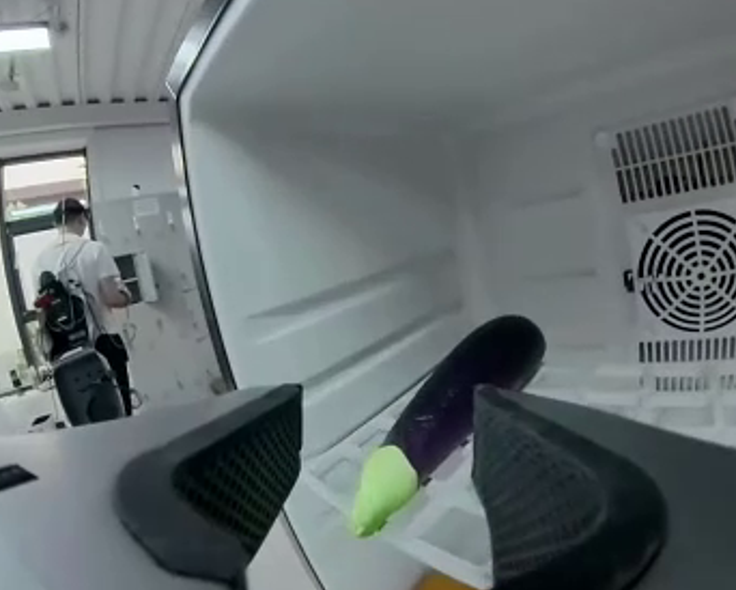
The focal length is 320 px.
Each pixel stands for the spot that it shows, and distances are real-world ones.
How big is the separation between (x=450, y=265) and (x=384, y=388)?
0.109 m

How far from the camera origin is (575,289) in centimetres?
21.1

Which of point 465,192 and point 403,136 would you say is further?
point 465,192

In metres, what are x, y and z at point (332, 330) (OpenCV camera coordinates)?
(-0.019, 0.020, 0.180)

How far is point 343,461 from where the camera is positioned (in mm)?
166

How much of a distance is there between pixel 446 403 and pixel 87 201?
373.5cm

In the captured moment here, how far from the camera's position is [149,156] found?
2.647m

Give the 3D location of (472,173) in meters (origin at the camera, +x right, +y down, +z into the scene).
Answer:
(0.083, -0.094, 0.236)

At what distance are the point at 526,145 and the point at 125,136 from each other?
143.61 inches

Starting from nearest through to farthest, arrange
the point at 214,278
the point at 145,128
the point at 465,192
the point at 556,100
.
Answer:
the point at 214,278
the point at 556,100
the point at 465,192
the point at 145,128

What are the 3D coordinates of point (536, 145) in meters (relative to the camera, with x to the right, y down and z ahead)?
(0.120, -0.102, 0.196)

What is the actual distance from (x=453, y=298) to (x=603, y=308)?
112mm

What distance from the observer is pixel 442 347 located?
9.71 inches

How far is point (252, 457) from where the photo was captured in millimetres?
76

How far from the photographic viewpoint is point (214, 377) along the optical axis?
9.350 ft

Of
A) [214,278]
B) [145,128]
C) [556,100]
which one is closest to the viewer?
[214,278]

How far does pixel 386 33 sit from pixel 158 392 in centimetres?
320.5

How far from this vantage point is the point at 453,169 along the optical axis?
24.4 cm

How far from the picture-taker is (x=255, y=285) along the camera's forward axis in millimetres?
151

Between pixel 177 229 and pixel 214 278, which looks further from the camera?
pixel 177 229

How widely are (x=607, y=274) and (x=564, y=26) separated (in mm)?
164

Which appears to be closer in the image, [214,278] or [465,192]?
[214,278]

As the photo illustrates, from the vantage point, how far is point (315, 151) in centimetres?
16.7
